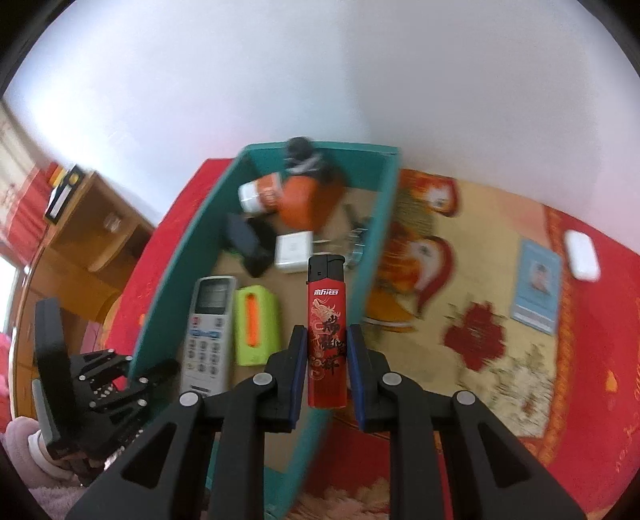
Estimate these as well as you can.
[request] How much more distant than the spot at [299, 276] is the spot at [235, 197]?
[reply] around 37 mm
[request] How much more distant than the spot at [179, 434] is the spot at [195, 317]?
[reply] around 177 mm
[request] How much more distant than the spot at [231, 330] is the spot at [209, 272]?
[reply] around 41 mm
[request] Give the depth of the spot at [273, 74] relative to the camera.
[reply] around 215 mm
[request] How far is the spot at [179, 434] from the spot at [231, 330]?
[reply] around 173 mm
